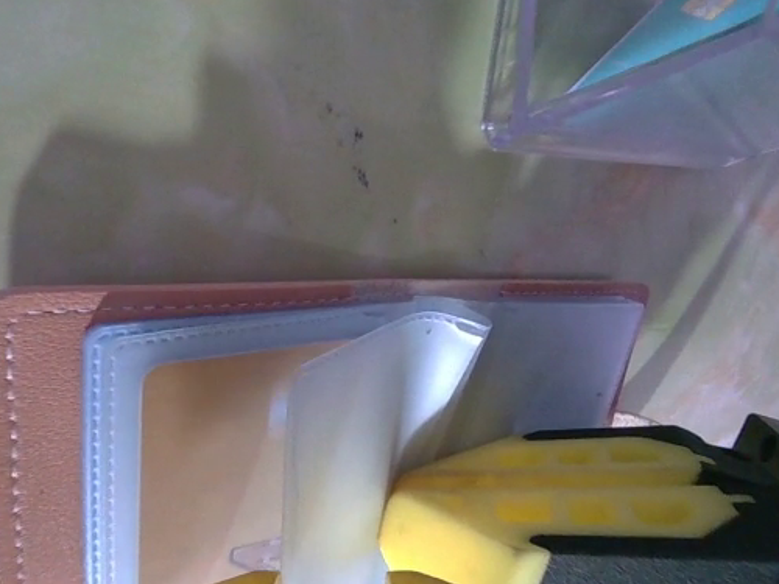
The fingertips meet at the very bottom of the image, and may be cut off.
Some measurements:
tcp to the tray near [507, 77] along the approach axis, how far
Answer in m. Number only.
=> 0.062
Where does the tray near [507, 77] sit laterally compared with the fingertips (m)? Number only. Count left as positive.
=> -0.033
